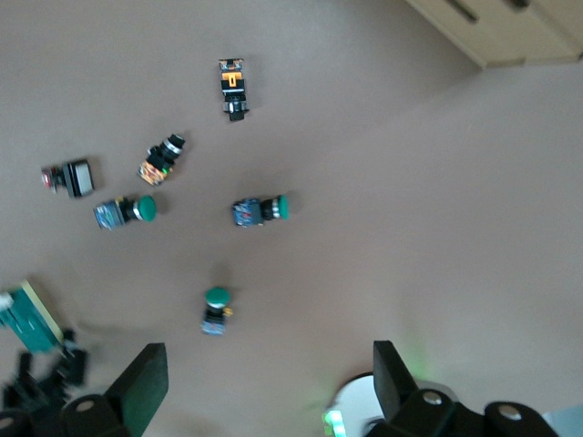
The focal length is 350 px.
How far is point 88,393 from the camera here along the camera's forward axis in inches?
26.28

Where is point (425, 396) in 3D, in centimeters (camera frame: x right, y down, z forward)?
(3.9, 5.3, 10.4)

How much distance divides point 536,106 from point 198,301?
608mm

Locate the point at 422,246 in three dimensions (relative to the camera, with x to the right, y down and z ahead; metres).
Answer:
(0.213, 0.044, 0.582)

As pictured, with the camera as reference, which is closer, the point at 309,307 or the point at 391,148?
the point at 391,148

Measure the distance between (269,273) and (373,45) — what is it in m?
0.38

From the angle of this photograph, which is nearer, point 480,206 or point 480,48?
point 480,48

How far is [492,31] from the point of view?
38.4 cm

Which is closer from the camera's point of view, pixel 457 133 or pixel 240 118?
pixel 240 118

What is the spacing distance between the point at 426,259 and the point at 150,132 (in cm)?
47.6

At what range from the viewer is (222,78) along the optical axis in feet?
1.46

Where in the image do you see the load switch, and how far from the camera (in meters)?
(32, 320), 0.564 meters

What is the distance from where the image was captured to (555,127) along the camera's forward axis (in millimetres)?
519

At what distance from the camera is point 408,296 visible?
0.62 metres

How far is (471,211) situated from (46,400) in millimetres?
748

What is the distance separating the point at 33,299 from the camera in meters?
0.57

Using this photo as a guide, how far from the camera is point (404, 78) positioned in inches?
19.09

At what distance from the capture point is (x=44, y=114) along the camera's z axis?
480 millimetres
